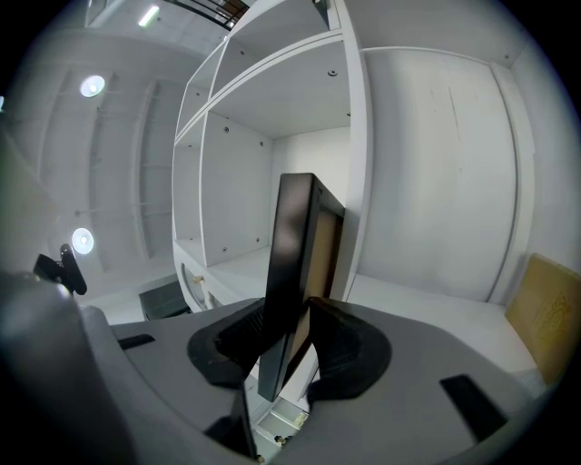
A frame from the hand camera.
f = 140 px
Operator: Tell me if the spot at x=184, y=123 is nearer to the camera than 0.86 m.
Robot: Yes.
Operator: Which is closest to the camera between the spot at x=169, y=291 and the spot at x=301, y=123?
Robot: The spot at x=301, y=123.
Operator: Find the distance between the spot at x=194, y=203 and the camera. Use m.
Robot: Approximately 0.515 m.
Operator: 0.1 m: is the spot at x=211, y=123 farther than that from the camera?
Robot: Yes.
